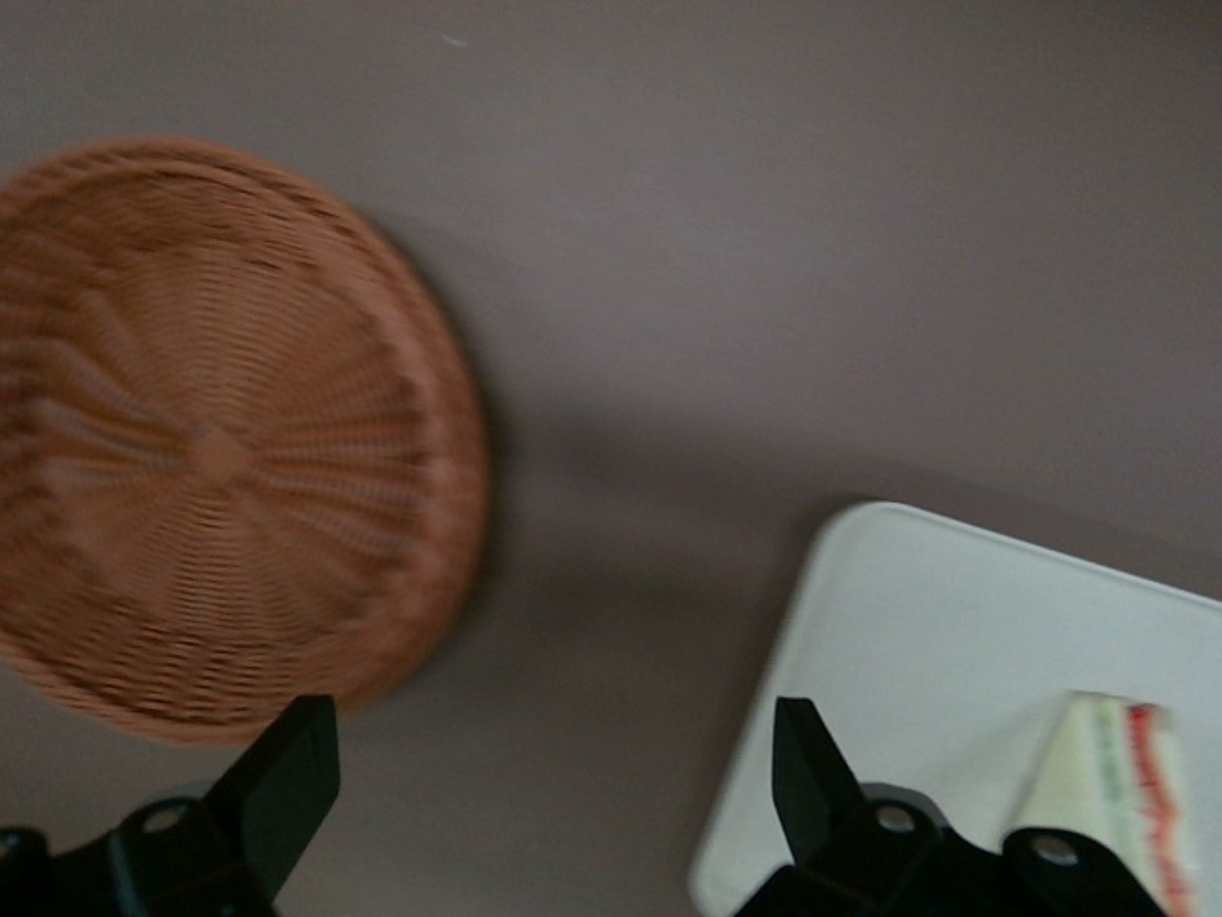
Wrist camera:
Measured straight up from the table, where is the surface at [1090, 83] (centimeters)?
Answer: 0.0
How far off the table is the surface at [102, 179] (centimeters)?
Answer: 4.8
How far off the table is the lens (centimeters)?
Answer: 37.7
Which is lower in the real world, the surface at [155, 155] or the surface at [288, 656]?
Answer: surface at [288, 656]
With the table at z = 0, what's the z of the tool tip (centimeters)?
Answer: 22.7
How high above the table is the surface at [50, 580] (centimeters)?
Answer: 2.4
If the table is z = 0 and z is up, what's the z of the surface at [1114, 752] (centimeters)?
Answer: 1.7
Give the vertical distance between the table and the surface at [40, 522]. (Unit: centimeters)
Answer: 1.7
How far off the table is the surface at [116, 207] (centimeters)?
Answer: 3.2
